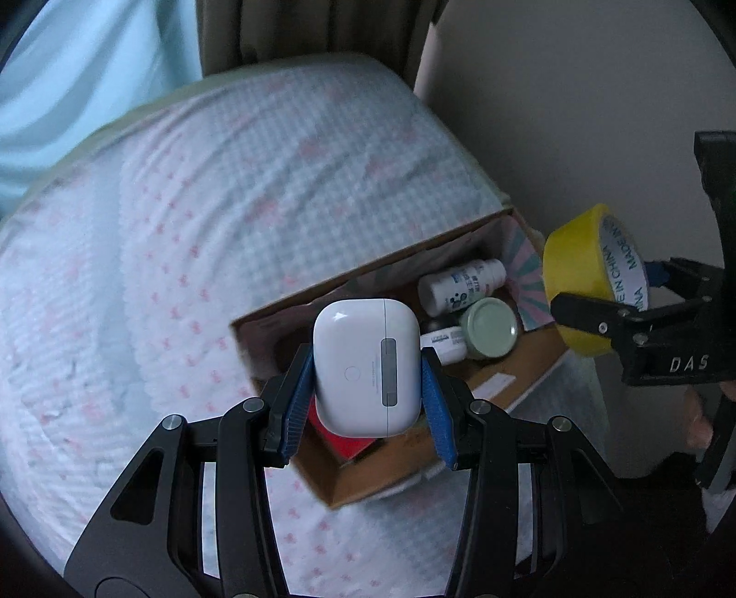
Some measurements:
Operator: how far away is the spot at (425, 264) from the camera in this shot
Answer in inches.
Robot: 11.4 inches
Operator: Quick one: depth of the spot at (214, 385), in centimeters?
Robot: 26.5 centimeters
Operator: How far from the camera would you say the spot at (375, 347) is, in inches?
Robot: 3.9 inches
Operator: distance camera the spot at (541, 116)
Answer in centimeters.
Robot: 41.4 centimeters
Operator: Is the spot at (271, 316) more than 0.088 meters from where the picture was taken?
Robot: yes
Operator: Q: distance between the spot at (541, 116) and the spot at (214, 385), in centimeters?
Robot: 69.2 centimeters
